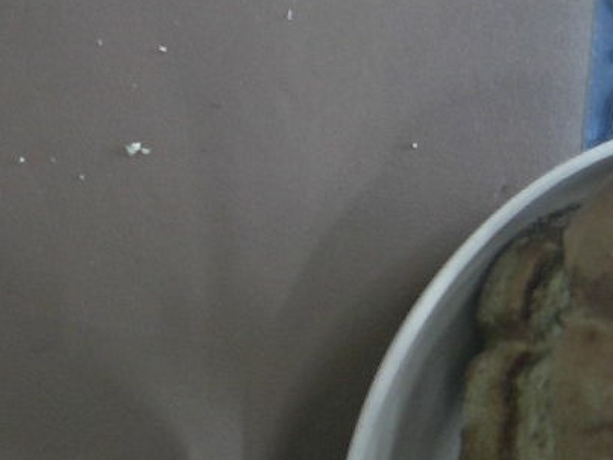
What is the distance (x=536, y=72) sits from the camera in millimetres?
190

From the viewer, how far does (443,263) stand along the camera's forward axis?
7.23 inches

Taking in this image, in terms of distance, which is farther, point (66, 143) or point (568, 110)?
point (568, 110)

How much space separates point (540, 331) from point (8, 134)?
0.12 meters

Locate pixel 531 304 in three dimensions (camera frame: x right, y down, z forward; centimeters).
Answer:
(4.8, 1.6, 15.6)

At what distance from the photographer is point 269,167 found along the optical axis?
170mm

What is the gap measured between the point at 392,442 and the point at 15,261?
9.7 centimetres

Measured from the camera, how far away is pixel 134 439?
163 millimetres

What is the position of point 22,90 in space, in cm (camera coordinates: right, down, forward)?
(-6.4, -3.1, 15.4)

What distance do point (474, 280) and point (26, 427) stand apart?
0.360 ft

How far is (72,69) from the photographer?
0.16 metres

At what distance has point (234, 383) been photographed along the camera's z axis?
17.0 centimetres

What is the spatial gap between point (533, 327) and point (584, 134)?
67 mm

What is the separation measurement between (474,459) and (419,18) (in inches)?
4.17

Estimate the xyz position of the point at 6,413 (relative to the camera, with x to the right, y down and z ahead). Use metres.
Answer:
(-0.067, 0.041, 0.155)

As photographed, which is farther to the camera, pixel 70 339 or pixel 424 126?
pixel 424 126

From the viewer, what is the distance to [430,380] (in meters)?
0.17

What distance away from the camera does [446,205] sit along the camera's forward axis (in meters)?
0.18

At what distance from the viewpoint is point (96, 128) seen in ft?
0.52

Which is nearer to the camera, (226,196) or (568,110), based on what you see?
(226,196)

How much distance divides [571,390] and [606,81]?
3.87 inches
